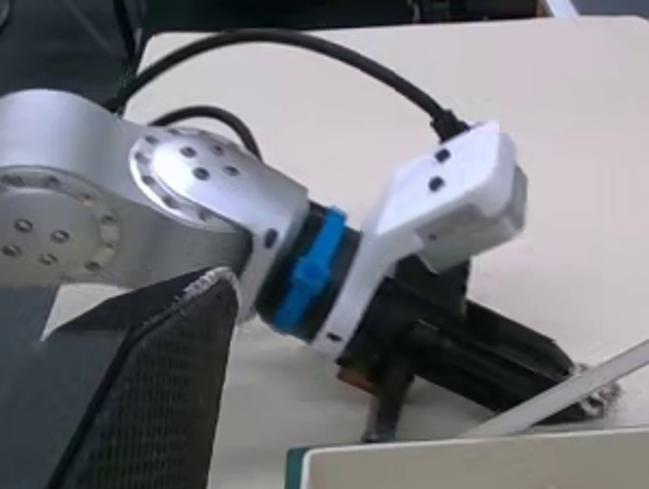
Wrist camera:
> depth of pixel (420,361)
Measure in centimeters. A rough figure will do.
31 cm
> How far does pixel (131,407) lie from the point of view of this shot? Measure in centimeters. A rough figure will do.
7 cm
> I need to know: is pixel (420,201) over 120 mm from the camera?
yes
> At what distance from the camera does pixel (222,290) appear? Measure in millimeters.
104 mm
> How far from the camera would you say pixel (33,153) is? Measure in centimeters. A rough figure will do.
28 cm
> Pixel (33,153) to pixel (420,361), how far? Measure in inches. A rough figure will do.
6 in
